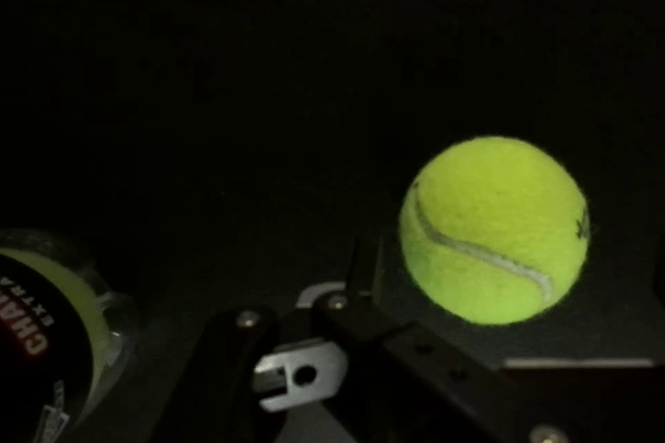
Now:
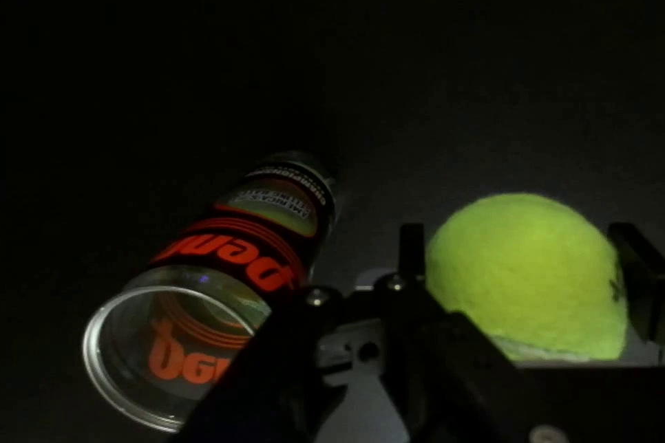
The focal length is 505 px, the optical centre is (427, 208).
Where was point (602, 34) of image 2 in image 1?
[614, 27]
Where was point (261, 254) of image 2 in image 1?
moved
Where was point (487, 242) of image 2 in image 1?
moved
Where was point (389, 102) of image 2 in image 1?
[245, 142]
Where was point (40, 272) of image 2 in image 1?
out of view
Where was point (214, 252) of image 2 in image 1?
moved
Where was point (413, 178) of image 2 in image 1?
[294, 286]
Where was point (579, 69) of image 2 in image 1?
[581, 85]
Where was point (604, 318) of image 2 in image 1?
moved
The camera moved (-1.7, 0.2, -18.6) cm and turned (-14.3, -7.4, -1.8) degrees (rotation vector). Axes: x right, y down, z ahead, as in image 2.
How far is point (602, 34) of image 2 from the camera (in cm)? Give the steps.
In image 1: (614, 27)
Lens distortion: small
Without the rotation = (614, 27) rotated by (14.3, 7.4, 1.8) degrees = (735, -143)
Shift in y = -143 - 34 = -177 px
Pixels from centre = -143 - 208 = -351 px
Depth = (focal length · move down - pixels from centre · move ahead) / shift = (505 · 0.2 - (-351) · (-18.6)) / (-177) = (101 - 6528.6) / (-177) = -6427.6 / (-177) = 36.3 cm
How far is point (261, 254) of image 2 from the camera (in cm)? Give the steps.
In image 1: it moved, so can't triangulate
Estimated depth ≈ 25.6 cm
